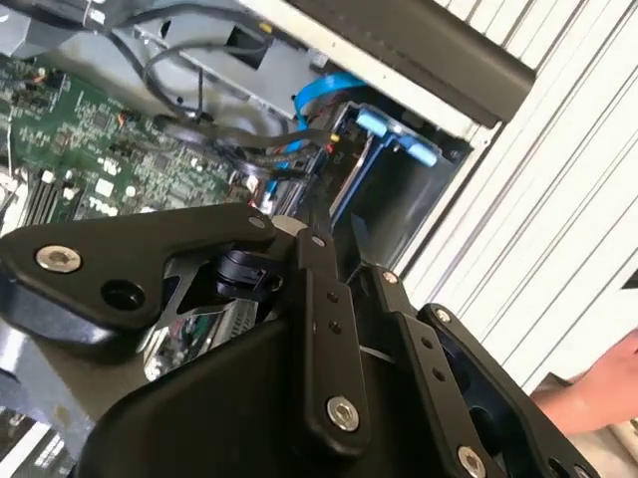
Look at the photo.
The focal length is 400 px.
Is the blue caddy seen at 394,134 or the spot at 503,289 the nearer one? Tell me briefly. The closer one is the blue caddy seen at 394,134.
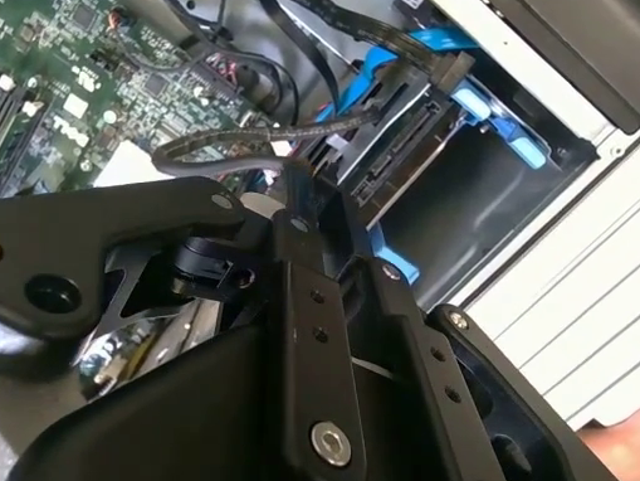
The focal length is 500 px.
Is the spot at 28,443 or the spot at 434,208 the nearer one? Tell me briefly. The closer one is the spot at 28,443.
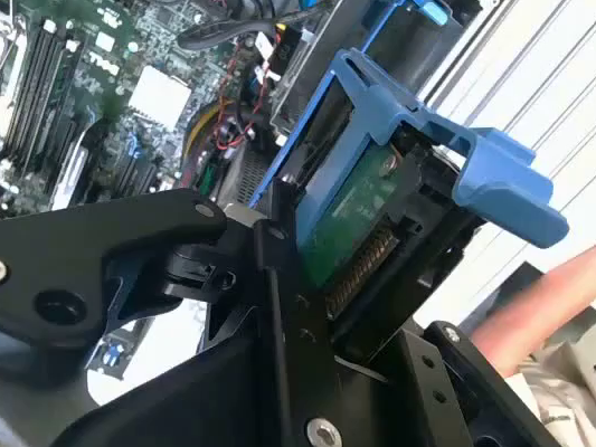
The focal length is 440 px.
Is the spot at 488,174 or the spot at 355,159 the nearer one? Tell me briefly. The closer one is the spot at 488,174.
